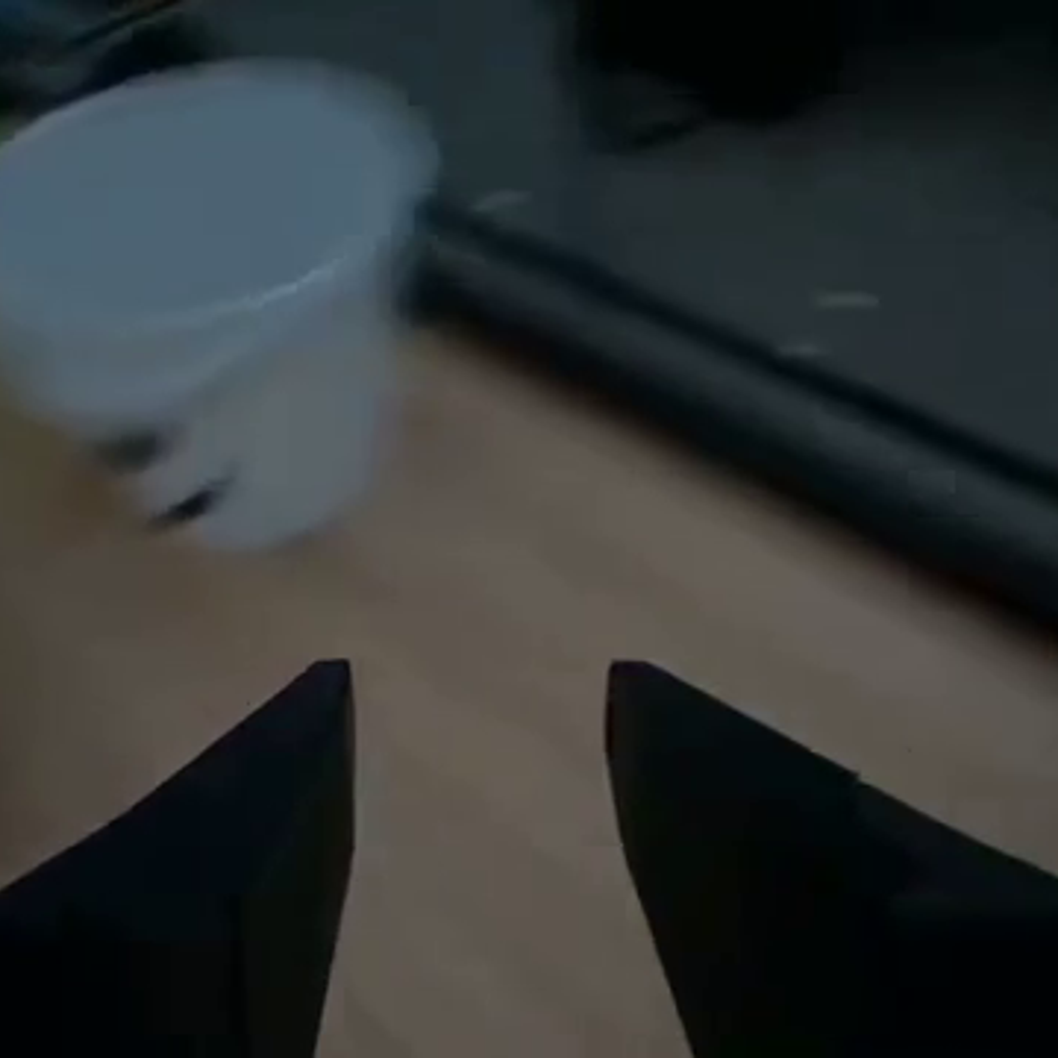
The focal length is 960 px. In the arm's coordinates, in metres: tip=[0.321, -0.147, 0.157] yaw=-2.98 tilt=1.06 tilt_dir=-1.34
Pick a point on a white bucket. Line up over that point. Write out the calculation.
White bucket: pixel (186, 265)
Where the gripper would land: (517, 1048)
Error right in the picture: about -0.106 m
Error up in the picture: about 0.258 m
Picture right, in the arm's axes = (cos(yaw), sin(yaw)) = (cos(-2.98), sin(-2.98)) = (-0.987, -0.161)
Picture up, in the arm's axes = (-sin(yaw), cos(yaw)) = (0.161, -0.987)
Move = error right * picture right + error up * picture up = -0.106 * (-0.987, -0.161) + 0.258 * (0.161, -0.987) = (0.146, -0.238) m
New position = tip + move = (0.321, -0.147) + (0.146, -0.238) = (0.467, -0.385) m
Length of the move = sqrt(0.146^2 + (-0.238)^2) = 0.279 m
Lined up before the move (within 0.02 m)? 0.279 >= 0.02, so no
